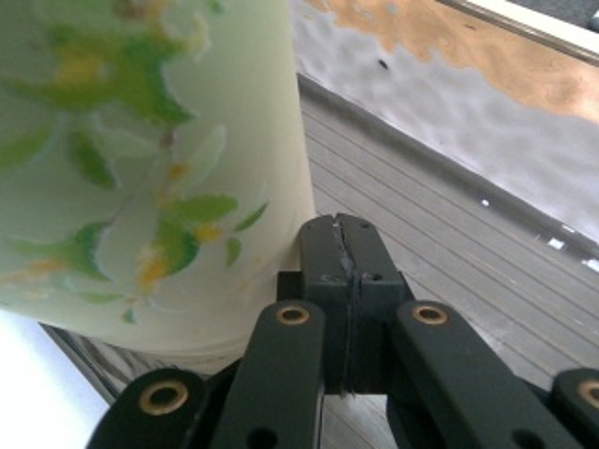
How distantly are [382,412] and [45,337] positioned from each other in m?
0.14

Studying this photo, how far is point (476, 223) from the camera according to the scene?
0.18 metres

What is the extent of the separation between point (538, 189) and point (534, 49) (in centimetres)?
6.5

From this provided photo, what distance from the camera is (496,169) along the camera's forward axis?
0.18 m

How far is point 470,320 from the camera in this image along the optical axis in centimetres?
16.0

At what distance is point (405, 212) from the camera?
18.3cm

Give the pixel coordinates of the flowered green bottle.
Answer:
[90, 159]

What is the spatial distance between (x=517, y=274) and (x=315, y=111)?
12.2 cm

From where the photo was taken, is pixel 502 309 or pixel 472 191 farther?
pixel 472 191

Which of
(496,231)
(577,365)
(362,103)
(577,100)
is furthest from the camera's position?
(362,103)

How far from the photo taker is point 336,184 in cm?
19.2

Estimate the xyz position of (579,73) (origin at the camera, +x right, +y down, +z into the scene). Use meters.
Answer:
(0.084, -0.045, 0.121)

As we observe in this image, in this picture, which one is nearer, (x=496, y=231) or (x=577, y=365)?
(x=577, y=365)

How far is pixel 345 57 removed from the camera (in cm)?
19.1

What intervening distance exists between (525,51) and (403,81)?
56mm

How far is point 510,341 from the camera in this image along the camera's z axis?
155 millimetres

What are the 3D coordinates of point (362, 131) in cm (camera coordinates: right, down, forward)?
(3.1, -4.6, 20.3)

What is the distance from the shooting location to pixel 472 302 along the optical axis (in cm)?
16.3
